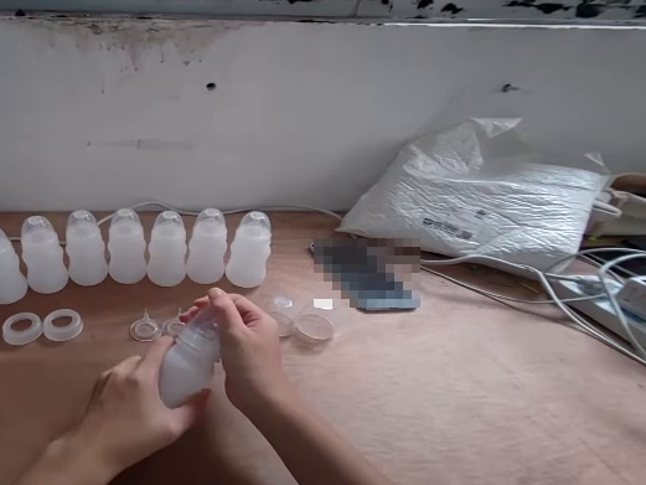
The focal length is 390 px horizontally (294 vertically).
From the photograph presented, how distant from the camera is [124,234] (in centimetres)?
44.7

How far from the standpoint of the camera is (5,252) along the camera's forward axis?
0.373 m

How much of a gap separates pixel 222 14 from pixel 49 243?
49.1 cm

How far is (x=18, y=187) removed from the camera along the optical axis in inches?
21.56

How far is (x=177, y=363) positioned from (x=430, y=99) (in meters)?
0.626

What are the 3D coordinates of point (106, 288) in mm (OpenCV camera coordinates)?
(-271, 90, 485)

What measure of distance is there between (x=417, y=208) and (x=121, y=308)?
47.7cm

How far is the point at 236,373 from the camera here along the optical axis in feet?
1.100

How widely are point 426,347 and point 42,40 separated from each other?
69.1 cm

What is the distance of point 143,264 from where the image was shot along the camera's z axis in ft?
1.616

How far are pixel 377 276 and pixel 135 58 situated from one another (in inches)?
20.70

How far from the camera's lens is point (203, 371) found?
1.148ft

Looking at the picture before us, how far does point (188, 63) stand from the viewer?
1.628 feet

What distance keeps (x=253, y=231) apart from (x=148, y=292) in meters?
0.173

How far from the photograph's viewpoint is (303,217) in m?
0.754

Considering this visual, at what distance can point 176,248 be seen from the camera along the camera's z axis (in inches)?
18.84

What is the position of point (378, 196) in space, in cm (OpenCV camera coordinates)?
(8.3, -9.9, 70.9)

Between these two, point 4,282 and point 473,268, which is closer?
point 4,282

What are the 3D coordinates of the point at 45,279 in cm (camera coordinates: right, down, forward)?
(-32.9, 7.6, 42.8)
